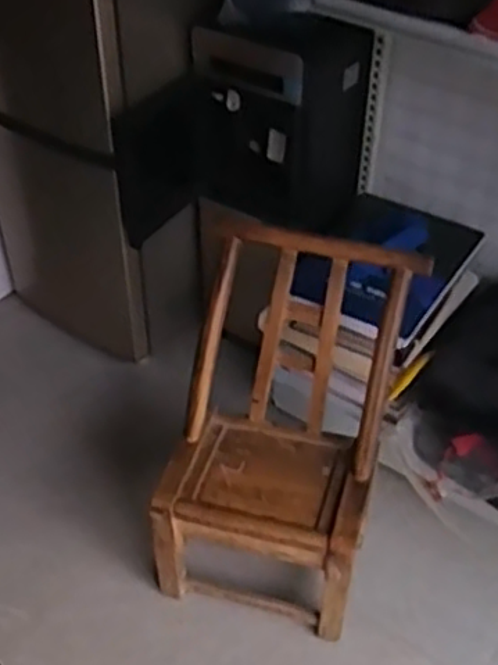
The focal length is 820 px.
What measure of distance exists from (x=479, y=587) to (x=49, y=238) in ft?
4.679

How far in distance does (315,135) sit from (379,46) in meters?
0.247

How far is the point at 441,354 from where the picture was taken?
1.793 m

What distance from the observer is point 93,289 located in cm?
229.1

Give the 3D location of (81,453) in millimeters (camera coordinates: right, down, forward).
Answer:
(-425, 306, 2032)

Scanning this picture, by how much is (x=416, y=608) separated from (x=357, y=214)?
0.989m

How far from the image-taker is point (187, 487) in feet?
5.010

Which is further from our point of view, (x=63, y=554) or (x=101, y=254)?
(x=101, y=254)

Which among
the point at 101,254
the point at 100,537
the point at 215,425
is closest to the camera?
the point at 215,425

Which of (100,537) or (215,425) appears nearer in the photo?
(215,425)

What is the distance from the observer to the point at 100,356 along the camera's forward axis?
2.301m

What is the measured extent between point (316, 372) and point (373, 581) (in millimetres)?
490

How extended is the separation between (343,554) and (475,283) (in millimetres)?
834

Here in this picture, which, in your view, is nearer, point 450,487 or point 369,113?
point 450,487

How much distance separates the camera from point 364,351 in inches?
69.46

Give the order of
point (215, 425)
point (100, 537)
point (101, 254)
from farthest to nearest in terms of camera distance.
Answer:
1. point (101, 254)
2. point (100, 537)
3. point (215, 425)

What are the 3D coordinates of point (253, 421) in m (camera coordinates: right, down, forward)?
(0.008, 0.183, 1.667)

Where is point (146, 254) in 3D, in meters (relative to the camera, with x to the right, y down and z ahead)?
(-0.258, -0.190, 2.066)

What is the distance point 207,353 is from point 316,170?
2.239 feet

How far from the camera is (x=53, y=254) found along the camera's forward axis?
7.538 feet

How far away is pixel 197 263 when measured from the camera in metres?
2.166

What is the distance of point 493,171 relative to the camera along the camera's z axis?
193.8 cm

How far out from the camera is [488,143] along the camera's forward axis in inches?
75.24
